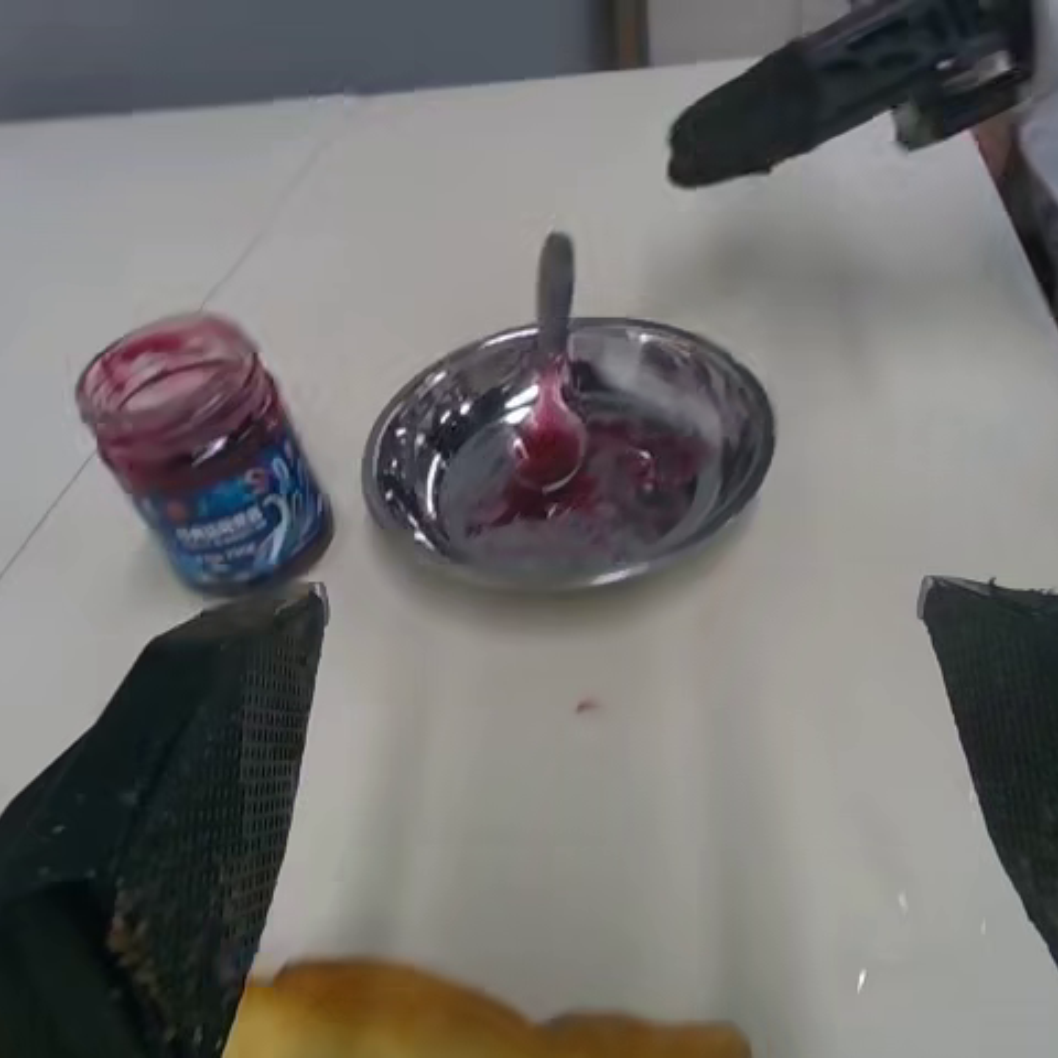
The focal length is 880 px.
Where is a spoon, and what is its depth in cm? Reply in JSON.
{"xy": [552, 439], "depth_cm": 31.8}
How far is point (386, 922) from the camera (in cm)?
21.4
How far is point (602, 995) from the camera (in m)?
0.197
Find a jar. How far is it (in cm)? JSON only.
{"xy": [181, 406], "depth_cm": 24.8}
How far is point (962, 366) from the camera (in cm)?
33.7
